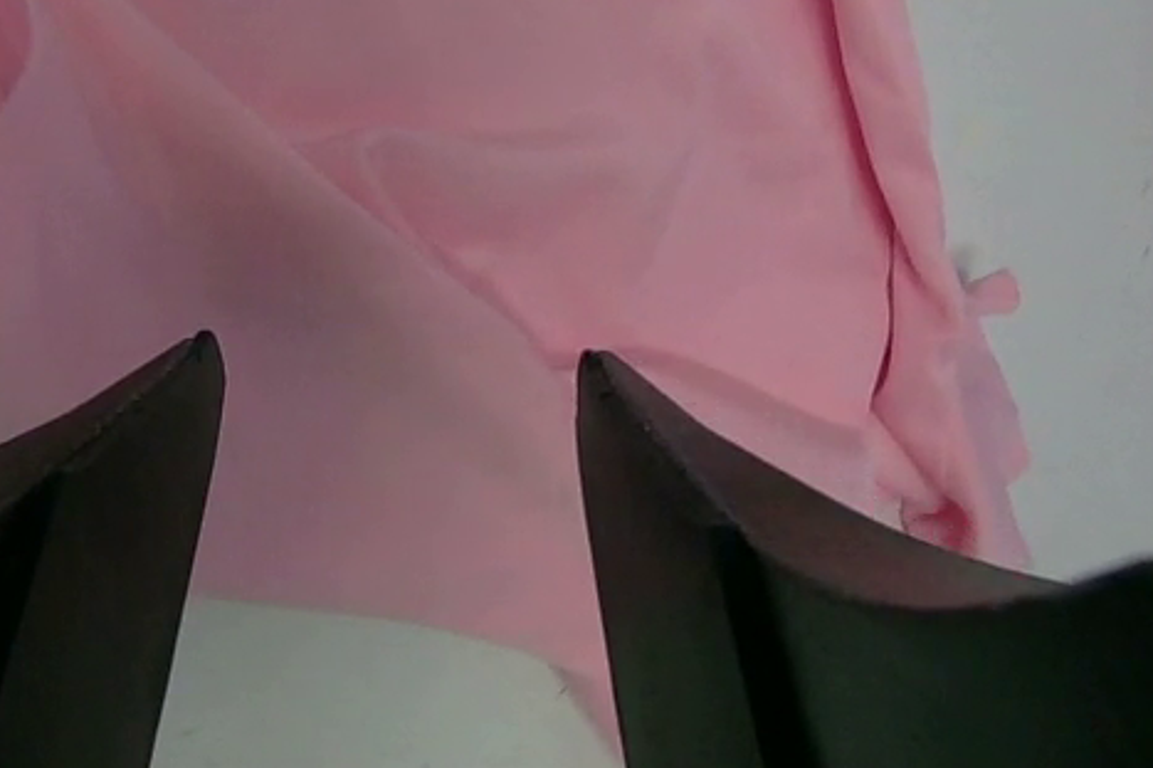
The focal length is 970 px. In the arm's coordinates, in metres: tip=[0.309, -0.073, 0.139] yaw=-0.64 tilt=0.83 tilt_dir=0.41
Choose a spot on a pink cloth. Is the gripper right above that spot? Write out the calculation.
Pink cloth: at (416, 20)
Spot straight below the gripper: (184, 234)
Error right in the image: about 0.068 m
Error up in the image: about 0.058 m
Image right, in the arm's axes = (cos(yaw), sin(yaw)) = (cos(-0.64), sin(-0.64)) = (0.802, -0.597)
Image up, in the arm's axes = (-sin(yaw), cos(yaw)) = (0.597, 0.802)
Move = error right * image right + error up * image up = 0.068 * (0.802, -0.597) + 0.058 * (0.597, 0.802) = (0.089, 0.006) m
New position = tip + move = (0.309, -0.073) + (0.089, 0.006) = (0.398, -0.067) m
Distance to move = sqrt(0.089^2 + 0.006^2) = 0.089 m
Lined up (within 0.02 m)? 0.089 >= 0.02, so no
